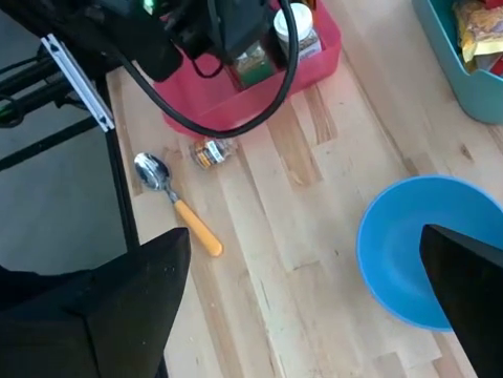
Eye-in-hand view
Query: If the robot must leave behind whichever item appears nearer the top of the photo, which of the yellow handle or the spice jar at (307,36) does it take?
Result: The yellow handle.
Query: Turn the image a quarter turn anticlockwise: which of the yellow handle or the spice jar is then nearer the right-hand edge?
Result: The yellow handle.
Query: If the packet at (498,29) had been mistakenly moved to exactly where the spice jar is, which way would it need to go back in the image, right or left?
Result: Right.
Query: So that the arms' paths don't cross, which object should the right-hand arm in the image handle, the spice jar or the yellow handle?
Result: The spice jar.
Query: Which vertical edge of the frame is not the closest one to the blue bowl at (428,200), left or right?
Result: Left.
